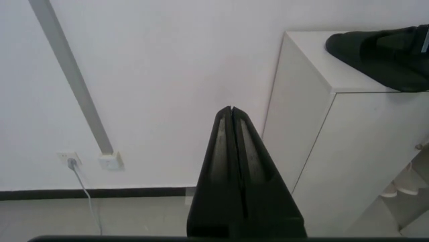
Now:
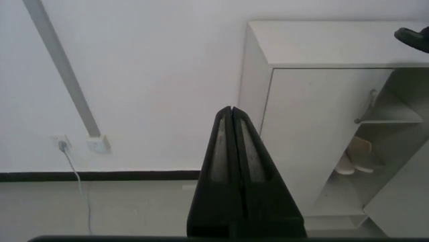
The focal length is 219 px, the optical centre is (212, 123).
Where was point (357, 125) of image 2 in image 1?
[418, 151]
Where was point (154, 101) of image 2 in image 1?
[173, 116]
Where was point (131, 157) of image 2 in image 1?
[145, 174]
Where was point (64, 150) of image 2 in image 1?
[73, 168]
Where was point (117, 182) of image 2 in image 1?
[129, 199]
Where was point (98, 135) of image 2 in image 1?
[111, 152]
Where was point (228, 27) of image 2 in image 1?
[260, 36]
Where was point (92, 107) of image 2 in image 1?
[106, 123]
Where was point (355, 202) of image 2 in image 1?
[390, 223]
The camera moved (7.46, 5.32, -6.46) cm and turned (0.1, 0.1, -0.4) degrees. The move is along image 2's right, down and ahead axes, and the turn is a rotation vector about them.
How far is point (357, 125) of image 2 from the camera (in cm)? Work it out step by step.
Same point in image 1: (418, 151)
Lens distortion: small
Corrected for the turn = (418, 151) rotated by (-0.1, -0.1, 0.4) degrees = (417, 153)
Shift in x = 417 - 357 = 60 px
Pixels from centre = 417 - 212 = 205 px
Depth = (focal length * move right - pixels from centre * move ahead) / shift = (219 * 7.46 - 205 * (-6.46)) / 60 = (1633.74 - (-1324.3)) / 60 = 2958.04 / 60 = 49.3 cm
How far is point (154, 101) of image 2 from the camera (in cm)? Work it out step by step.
Same point in image 1: (173, 116)
Lens distortion: small
Corrected for the turn = (173, 116) rotated by (-0.1, -0.1, 0.4) degrees = (173, 116)
Shift in x = 173 - 154 = 19 px
Pixels from centre = 173 - 212 = -39 px
Depth = (focal length * move right - pixels from centre * move ahead) / shift = (219 * 7.46 - (-39) * (-6.46)) / 19 = (1633.74 - 251.94) / 19 = 1381.8 / 19 = 72.7 cm
